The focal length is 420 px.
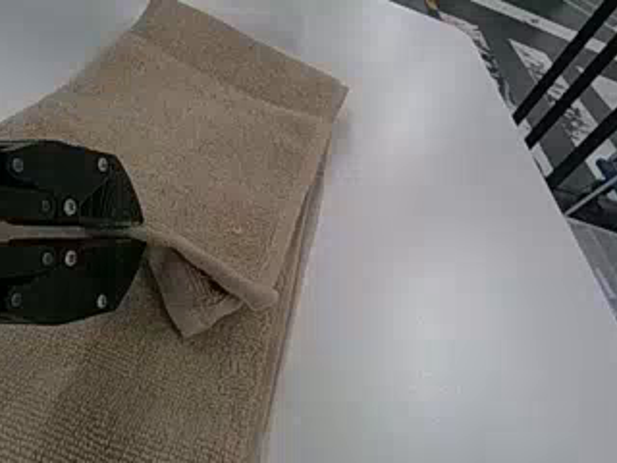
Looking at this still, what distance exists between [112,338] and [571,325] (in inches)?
11.62

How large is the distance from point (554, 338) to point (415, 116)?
0.242m

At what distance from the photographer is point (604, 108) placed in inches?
133.88

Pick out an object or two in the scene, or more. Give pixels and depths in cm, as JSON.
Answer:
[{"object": "towel", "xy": [226, 174], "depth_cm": 25.8}]

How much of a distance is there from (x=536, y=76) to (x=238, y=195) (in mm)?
3946

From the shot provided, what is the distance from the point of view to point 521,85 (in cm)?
321.3

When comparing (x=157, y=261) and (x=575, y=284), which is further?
(x=575, y=284)

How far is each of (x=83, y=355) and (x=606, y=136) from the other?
2.141m

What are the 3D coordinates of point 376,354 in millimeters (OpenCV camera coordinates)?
(37, 66, 229)

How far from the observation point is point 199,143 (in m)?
0.268

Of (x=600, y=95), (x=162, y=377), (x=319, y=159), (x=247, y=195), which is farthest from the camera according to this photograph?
(x=600, y=95)

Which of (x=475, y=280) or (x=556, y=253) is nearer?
(x=475, y=280)

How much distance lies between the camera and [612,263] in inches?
71.61

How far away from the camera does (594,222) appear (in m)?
2.124

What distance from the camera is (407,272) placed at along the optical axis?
27.8cm

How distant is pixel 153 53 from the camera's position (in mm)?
309

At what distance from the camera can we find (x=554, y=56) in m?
4.012

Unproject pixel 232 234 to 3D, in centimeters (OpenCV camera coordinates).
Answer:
(-4.2, 0.2, 23.0)
